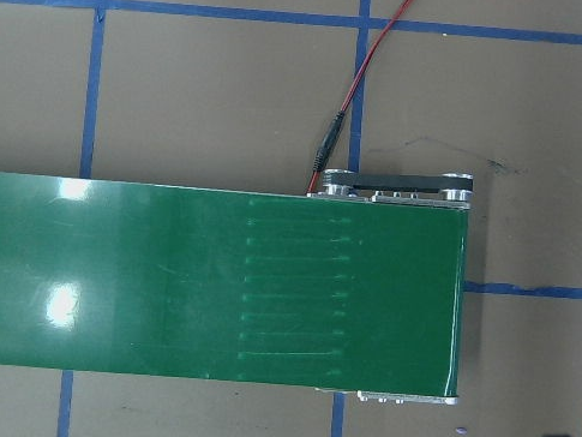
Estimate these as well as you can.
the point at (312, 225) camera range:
44.2 cm
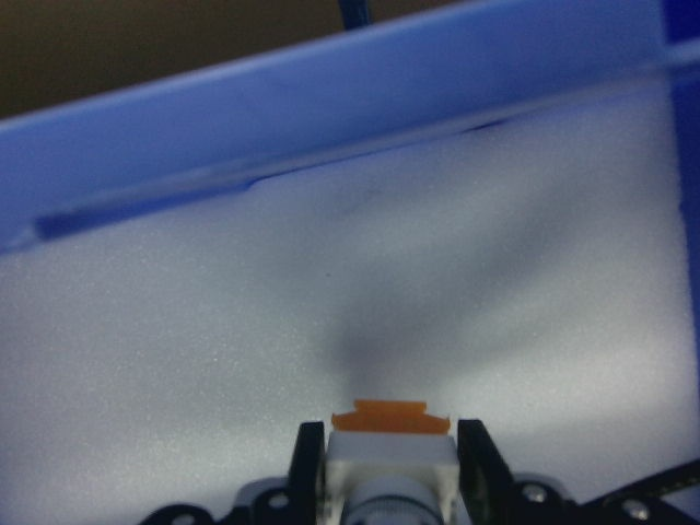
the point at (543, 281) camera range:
20.3 cm
